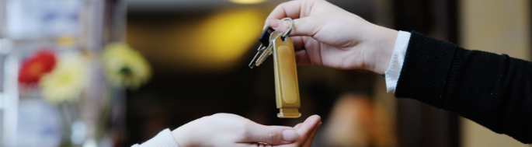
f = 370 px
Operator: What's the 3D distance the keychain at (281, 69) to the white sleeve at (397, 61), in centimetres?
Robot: Around 14.6 centimetres, point to point.
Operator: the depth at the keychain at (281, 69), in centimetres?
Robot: I'd estimate 39.8 centimetres.
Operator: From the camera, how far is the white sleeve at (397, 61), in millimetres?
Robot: It's 438 millimetres away.
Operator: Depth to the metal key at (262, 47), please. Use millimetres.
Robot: Roughly 450 millimetres from the viewpoint.
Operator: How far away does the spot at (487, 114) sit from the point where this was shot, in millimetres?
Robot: Estimated at 414 millimetres.
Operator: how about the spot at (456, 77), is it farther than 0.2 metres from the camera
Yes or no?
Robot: Yes
